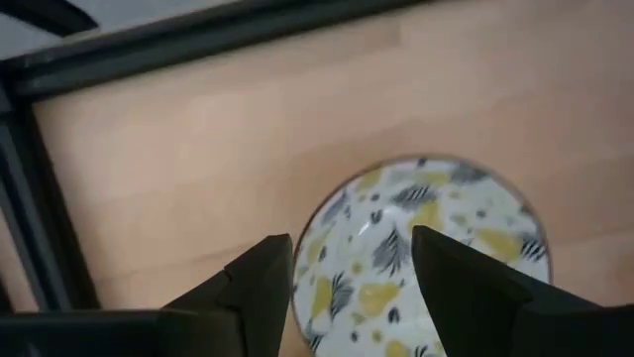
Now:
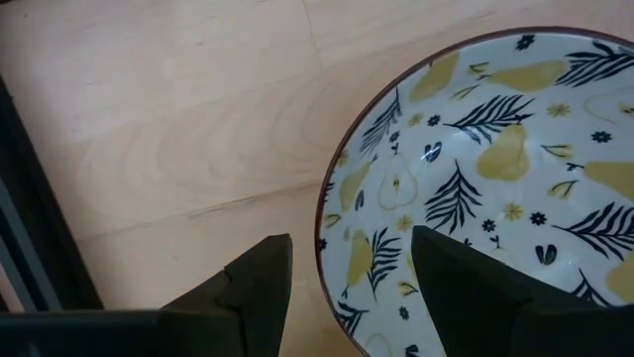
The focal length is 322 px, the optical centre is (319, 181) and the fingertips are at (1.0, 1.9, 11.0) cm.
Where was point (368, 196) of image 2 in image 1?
[329, 249]
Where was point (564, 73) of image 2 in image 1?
[453, 177]
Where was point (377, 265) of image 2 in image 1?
[335, 301]
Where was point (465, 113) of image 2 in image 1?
[396, 194]
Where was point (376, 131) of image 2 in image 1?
[333, 210]
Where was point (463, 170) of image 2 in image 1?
[398, 229]
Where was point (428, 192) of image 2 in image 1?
[373, 245]
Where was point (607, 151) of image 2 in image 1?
[486, 223]
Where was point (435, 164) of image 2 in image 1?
[378, 225]
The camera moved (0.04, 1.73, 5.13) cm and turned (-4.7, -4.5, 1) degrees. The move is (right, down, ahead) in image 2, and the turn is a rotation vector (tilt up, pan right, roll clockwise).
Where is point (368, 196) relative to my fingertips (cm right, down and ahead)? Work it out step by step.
Match in image 1: (329, 249)
Lens distortion: small
With the camera's turn undone = (329, 249) rotated by (4.7, 4.5, -1) degrees = (355, 222)
Disparity in y = 222 − 196 = 26 px
Pixels from centre = 222 − 181 = 41 px
Depth = (focal length × move down − pixels from centre × move ahead) ÷ disparity = (322 × 1.73 − 41 × 5.13) ÷ 26 = (557.06 − 210.33) ÷ 26 = 346.73 ÷ 26 = 13.3 cm
Right of the camera = (x − centre x) × depth ÷ focal length = (368 − 319) × 13.3 ÷ 322 = 2.0 cm
Down from the camera = (y − centre y) × depth ÷ focal length = (196 − 181) × 13.3 ÷ 322 = 0.6 cm
Offset = (right, down, depth) − fingertips = (2.0, 0.6, 13.3) − (1.0, 1.9, 11.0) = (1.0, -1.3, 2.3) cm
Is that point where the fingertips would close? no
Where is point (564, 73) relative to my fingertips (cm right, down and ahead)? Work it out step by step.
Match in image 1: (453, 177)
Lens distortion: small
With the camera's turn undone = (453, 177) rotated by (4.7, 4.5, -1) degrees = (484, 147)
Disparity in x = 484 − 564 = -80 px
Pixels from centre = 484 − 319 = 165 px
Depth = (focal length × move right − pixels from centre × move ahead) ÷ disparity = (322 × 0.04 − 165 × 5.13) ÷ (-80) = (12.88 − 846.45) ÷ (-80) = -833.57 ÷ (-80) = 10.4 cm
Right of the camera = (x − centre x) × depth ÷ focal length = (564 − 319) × 10.4 ÷ 322 = 7.9 cm
Down from the camera = (y − centre y) × depth ÷ focal length = (73 − 181) × 10.4 ÷ 322 = -3.5 cm
Offset = (right, down, depth) − fingertips = (7.9, -3.5, 10.4) − (1.0, 1.9, 11.0) = (6.9, -5.4, -0.6) cm
Is that point where the fingertips would close? no
